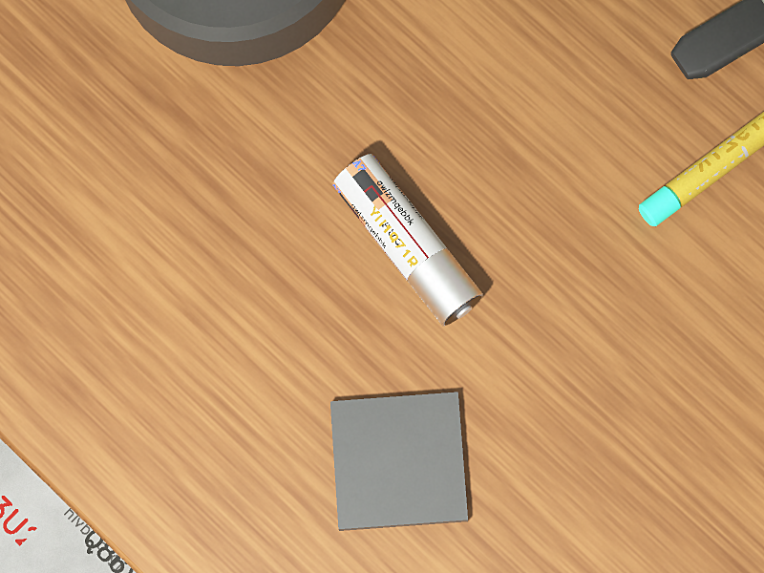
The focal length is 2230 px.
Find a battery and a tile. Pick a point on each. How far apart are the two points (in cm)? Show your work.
Battery: at (407, 240), depth ≈ 78.1 cm
Tile: at (398, 461), depth ≈ 77.7 cm
Difference across the image ≈ 7.7 cm
Depth difference = 78.1 - 77.7 = 0.4 cm
Distance = sqrt(difference across the image^2 + depth difference^2) = sqrt(7.7^2 + 0.4^2) = 7.7 cm
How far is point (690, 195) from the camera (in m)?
0.792
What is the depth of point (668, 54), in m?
0.812
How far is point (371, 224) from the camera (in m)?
0.786
